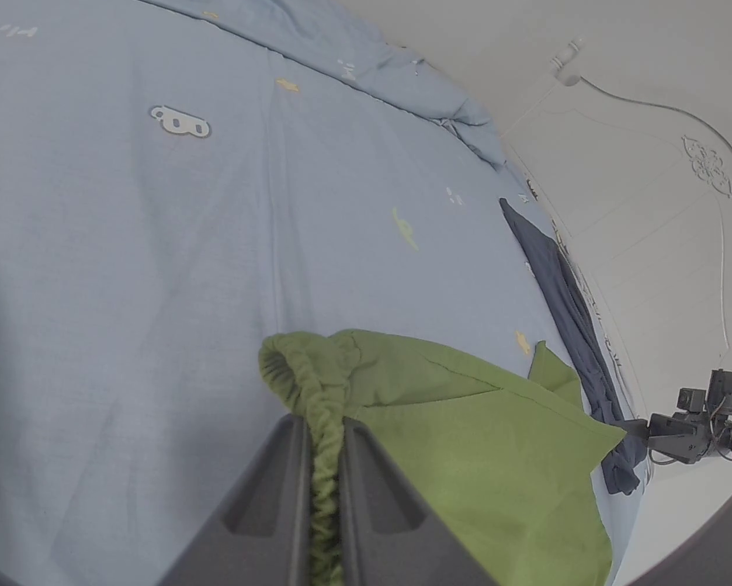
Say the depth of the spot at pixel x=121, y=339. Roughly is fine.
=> 11 centimeters
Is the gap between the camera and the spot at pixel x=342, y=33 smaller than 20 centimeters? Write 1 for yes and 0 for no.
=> 0
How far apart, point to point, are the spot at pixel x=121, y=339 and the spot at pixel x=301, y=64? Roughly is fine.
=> 48 centimeters
